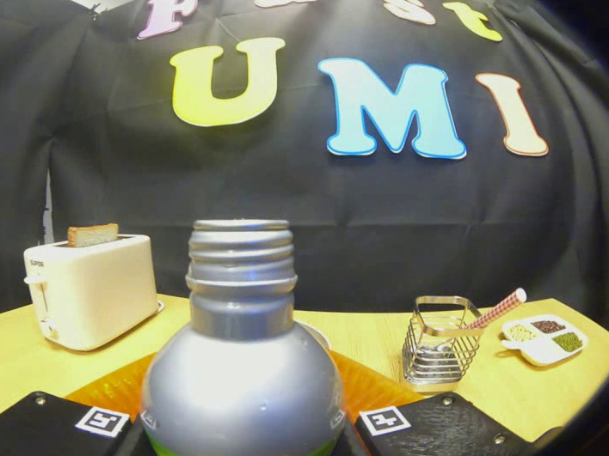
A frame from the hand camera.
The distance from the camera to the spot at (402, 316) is 399 mm.
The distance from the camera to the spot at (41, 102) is 552 mm.
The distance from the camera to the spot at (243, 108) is 585 mm.
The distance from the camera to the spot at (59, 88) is 613 mm.
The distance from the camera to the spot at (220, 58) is 584 mm.
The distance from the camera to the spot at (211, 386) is 61 mm.
